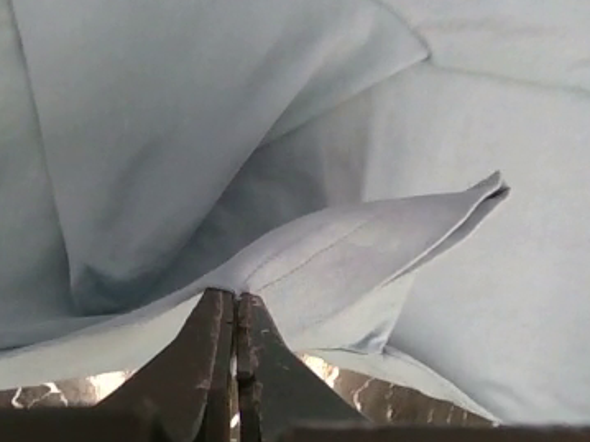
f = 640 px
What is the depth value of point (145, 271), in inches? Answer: approx. 12.4 in
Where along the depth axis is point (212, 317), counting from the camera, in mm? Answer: approx. 122 mm
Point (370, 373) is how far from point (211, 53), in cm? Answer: approx. 20.2 cm
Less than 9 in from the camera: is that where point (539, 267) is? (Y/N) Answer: N
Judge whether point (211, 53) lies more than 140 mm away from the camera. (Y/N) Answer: Y
